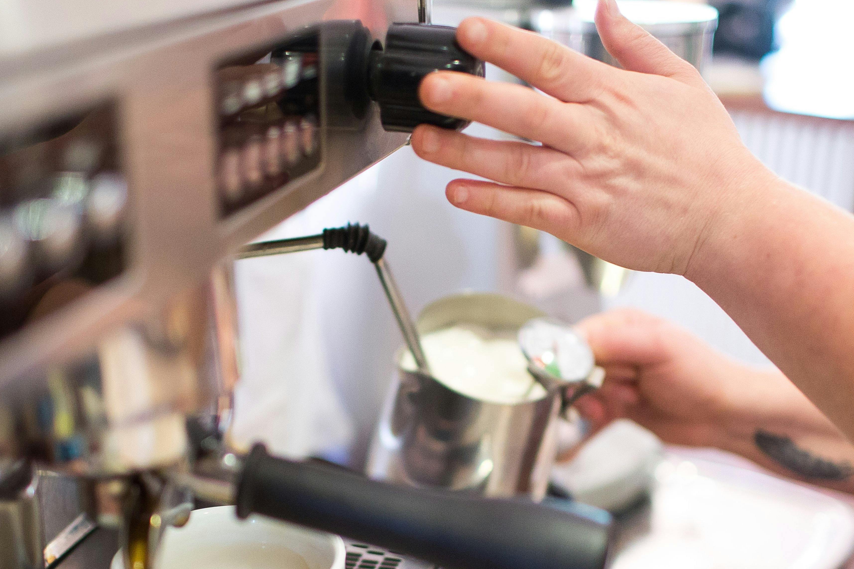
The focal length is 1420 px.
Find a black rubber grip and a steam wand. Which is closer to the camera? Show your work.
Black rubber grip: at (442, 528), depth: about 46.7 cm
Steam wand: at (353, 246), depth: about 59.7 cm
Compare the depths: 46.7 < 59.7
Closer: black rubber grip
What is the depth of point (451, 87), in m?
0.50
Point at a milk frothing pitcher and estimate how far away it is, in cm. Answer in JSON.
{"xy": [464, 420], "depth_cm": 69.4}
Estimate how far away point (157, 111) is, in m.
0.41
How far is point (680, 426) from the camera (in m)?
0.84
